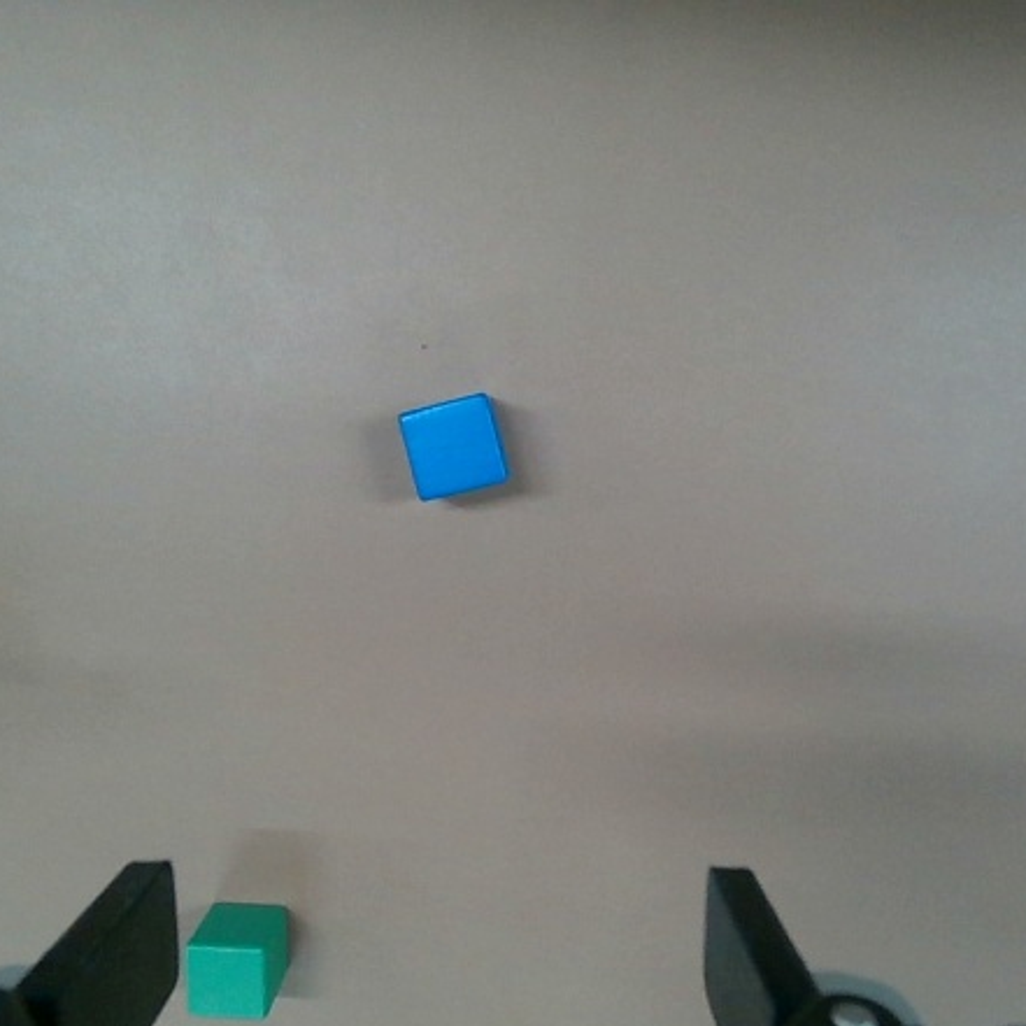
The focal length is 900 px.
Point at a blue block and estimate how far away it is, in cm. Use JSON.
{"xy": [454, 447], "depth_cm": 48.9}
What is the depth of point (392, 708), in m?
0.567
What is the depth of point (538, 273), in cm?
52.1
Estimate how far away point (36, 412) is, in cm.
54.1
